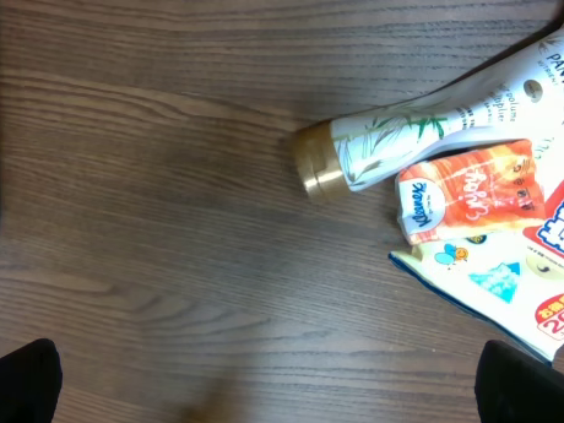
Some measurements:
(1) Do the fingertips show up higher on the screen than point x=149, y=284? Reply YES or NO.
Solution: NO.
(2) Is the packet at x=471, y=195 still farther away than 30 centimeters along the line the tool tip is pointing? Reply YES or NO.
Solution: NO.
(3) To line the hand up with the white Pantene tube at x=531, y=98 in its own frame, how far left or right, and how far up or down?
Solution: Right: 13.9 centimeters, then up: 4.0 centimeters.
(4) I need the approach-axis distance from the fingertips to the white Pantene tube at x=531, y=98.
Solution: 13.8 centimeters.
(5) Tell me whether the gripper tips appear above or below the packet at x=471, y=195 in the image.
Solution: Below.
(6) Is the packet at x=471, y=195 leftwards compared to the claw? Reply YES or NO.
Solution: NO.
